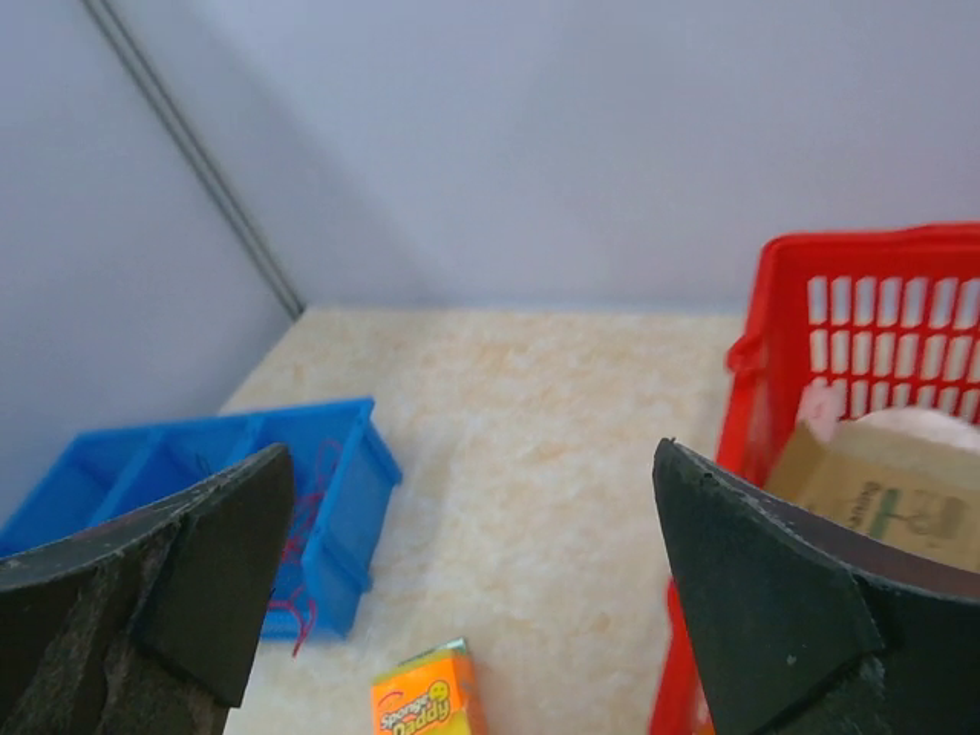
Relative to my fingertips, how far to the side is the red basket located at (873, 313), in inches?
It's 11.6 inches right.
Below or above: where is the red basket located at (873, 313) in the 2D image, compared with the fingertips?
The red basket located at (873, 313) appears above the fingertips in the 2D image.
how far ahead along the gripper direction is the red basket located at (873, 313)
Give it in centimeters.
24.3 centimeters along the approach axis.
